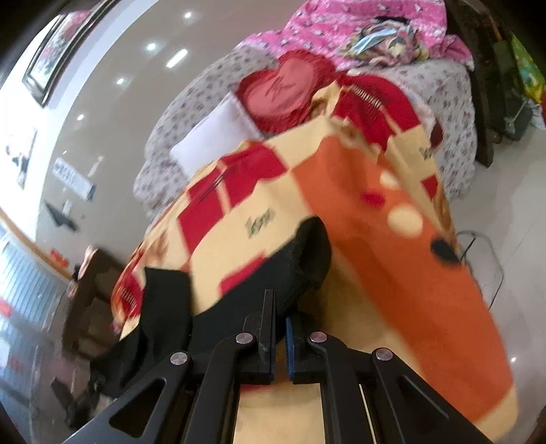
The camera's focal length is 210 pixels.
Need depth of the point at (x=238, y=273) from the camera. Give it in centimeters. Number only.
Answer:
27.8
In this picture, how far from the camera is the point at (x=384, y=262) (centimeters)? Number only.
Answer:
14.7
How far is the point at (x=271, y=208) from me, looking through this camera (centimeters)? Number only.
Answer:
28.0
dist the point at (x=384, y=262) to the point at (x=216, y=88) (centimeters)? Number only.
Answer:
103.3
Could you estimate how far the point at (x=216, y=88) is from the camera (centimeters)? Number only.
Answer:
77.1
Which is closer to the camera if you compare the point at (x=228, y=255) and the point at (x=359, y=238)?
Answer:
point at (x=359, y=238)
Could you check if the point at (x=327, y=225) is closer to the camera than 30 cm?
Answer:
Yes
